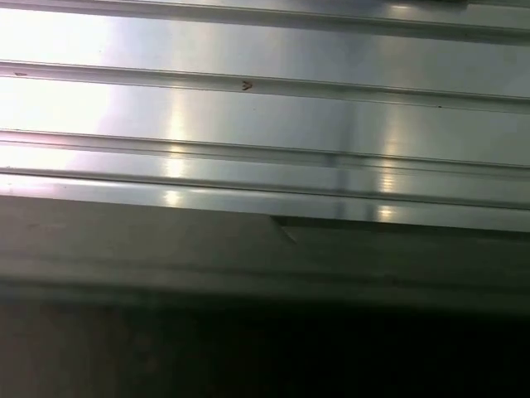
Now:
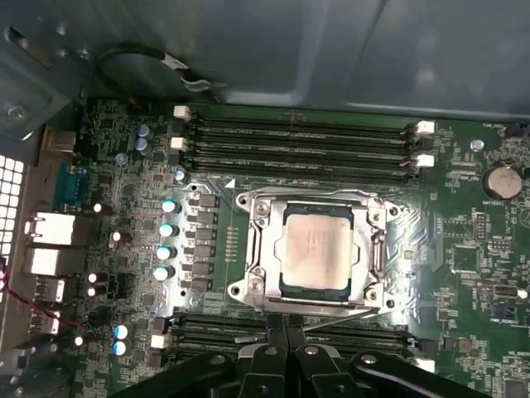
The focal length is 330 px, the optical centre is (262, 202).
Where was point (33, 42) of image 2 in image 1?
out of view
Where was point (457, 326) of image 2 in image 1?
out of view
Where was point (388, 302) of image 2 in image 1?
out of view
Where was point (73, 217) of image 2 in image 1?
out of view
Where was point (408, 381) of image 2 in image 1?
on the gripper
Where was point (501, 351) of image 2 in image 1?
out of view
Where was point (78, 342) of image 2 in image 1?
out of view
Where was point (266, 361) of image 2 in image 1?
on the gripper
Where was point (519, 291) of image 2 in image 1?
out of view
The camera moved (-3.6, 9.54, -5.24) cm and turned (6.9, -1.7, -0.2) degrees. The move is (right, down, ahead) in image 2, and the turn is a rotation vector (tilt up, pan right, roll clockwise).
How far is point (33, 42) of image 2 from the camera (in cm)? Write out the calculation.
In image 1: out of view, so can't triangulate
Depth ~ 14.0 cm
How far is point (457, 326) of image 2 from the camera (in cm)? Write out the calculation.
In image 1: out of view, so can't triangulate
Depth ~ 19.5 cm
